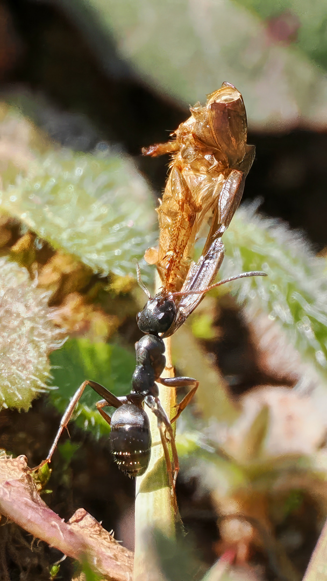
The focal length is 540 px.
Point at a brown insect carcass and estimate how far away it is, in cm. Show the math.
Pixel: (200, 196)
Opposite edges: (168, 335), (226, 82)
Size in pixels = √((226 - 168)² + (335 - 82)²) = 260 px
True size ≈ 1.0 cm
Distance = focal length · true size / size in pixels = 540 · 1.0 / 260 = 2.1 cm
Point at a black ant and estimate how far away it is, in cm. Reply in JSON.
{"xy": [131, 404], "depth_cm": 2.0}
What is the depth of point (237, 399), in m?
0.026
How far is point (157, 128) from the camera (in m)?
0.032
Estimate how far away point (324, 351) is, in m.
0.024
